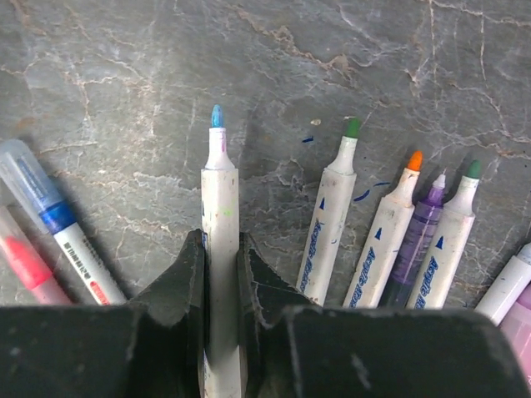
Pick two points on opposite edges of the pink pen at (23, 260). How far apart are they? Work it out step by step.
Real span ≈ 1.2 cm
Endpoints: (13, 269), (36, 252)
Span in pixels = √((36 - 13)² + (269 - 252)²) = 29 px
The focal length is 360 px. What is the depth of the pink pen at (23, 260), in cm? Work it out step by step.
Distance from the camera = focal length × real span / span in pixels = 360 × 1.2 / 29 = 14.9 cm
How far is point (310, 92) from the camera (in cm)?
13.6
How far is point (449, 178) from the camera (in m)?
0.14
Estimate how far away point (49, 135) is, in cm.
15.3
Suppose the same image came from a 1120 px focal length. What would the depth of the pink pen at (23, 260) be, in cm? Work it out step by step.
Distance from the camera = focal length × real span / span in pixels = 1120 × 1.2 / 29 = 46.3 cm
